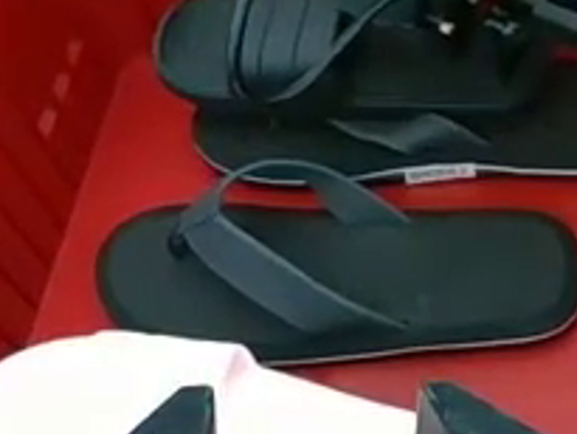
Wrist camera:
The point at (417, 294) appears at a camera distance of 51.8 cm.
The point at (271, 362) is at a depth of 52.3 cm.
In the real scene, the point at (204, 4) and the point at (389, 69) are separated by 14.5 cm, point to point.
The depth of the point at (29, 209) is 59.8 cm.
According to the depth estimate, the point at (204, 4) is 63.0 cm from the camera.
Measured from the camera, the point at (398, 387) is 50.4 cm away.
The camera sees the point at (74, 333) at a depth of 57.7 cm.
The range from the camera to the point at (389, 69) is 57.0 cm.
